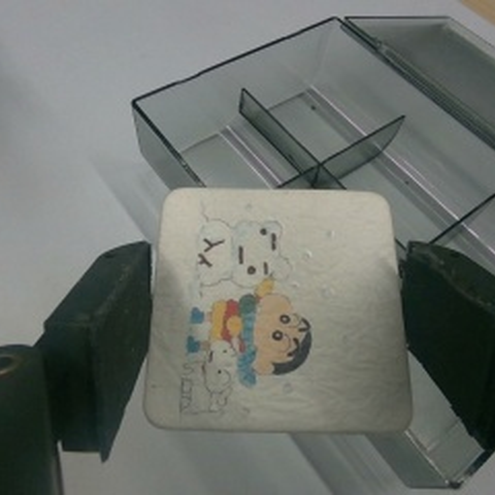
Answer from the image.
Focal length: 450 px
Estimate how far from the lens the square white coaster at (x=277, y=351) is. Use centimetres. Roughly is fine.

approximately 9 centimetres

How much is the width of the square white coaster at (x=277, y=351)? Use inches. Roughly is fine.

approximately 2 inches

